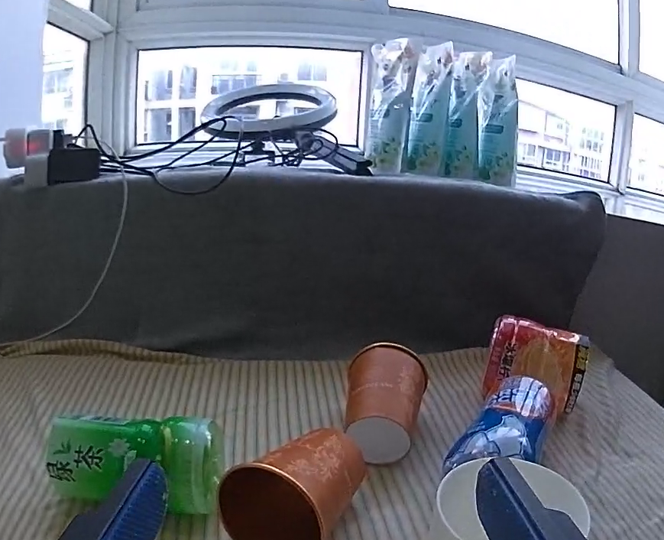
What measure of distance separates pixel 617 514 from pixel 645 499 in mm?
41

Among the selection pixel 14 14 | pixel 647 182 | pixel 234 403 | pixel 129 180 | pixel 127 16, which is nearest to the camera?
pixel 234 403

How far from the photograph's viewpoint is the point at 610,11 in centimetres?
125.2

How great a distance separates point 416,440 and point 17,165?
21.06 inches

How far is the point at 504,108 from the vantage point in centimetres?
70.5

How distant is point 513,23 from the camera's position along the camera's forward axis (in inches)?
49.28

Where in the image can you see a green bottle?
(118, 464)

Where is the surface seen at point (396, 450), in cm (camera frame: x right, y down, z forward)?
(4.9, 13.4, 33.2)

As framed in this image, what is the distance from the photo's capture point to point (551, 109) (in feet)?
4.393

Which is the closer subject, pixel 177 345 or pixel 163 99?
pixel 177 345

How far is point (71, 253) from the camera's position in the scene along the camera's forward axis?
493mm

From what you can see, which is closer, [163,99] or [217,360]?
[217,360]

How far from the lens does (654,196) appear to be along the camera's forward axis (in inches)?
56.03

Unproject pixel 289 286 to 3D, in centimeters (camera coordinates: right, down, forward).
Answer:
(-4.9, 1.9, 54.3)

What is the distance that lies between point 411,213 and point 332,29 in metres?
0.865

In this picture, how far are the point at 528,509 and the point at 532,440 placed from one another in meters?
0.244

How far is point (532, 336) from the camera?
1.337 feet

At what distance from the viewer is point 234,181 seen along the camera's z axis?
0.508 m
